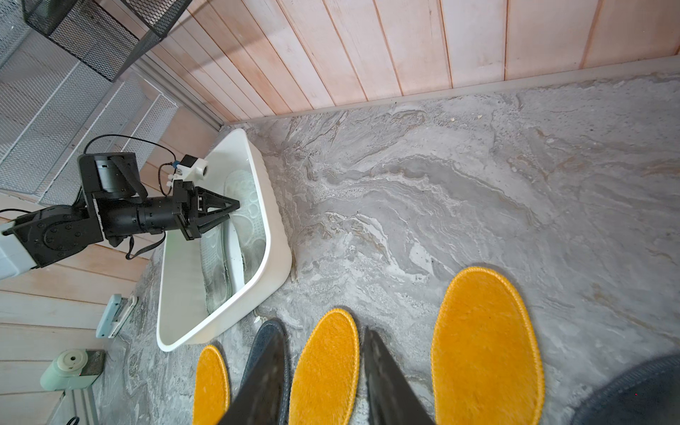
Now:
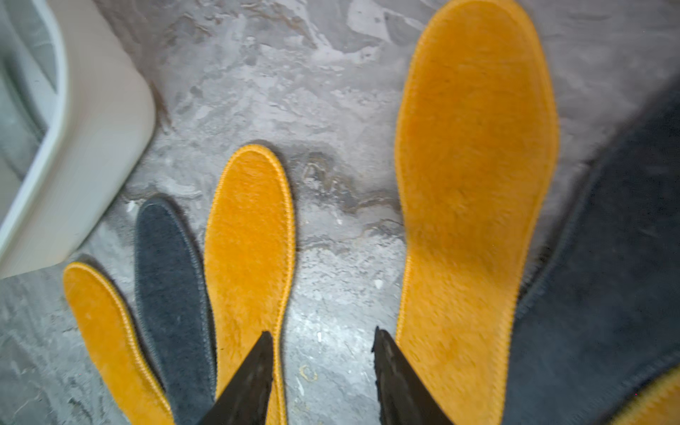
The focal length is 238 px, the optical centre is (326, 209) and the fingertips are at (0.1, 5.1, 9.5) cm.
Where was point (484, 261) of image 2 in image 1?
out of view
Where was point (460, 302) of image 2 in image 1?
out of view
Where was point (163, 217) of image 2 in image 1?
[276, 336]
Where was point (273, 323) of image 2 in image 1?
out of view
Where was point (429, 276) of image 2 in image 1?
out of view
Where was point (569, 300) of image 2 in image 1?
out of view
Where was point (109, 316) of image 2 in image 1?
[218, 395]
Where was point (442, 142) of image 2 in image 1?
[462, 354]
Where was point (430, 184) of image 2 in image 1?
[452, 382]
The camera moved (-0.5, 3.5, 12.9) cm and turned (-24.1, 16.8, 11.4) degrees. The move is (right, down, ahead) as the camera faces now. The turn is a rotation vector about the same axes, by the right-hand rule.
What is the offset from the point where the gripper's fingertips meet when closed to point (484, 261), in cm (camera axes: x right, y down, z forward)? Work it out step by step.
Same point in image 1: out of view, so can't triangulate
Depth ≈ 13.2 cm
Right of the camera ≈ 8.8 cm
Down from the camera ≈ 2.7 cm
From the fingertips = (right, down, depth) - fingertips = (8.8, 2.7, 13.2) - (0.1, 5.1, 9.5) = (8.7, -2.4, 3.7) cm
Would closing now pinch that exact spot? no
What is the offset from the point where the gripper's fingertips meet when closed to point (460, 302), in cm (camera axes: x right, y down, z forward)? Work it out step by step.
Same point in image 1: out of view, so can't triangulate
Depth ≈ 13.7 cm
Right of the camera ≈ 7.8 cm
Down from the camera ≈ 5.0 cm
From the fingertips = (right, down, depth) - fingertips = (7.8, 5.0, 13.7) - (0.1, 5.1, 9.5) = (7.7, -0.1, 4.2) cm
Would closing now pinch that exact spot? no
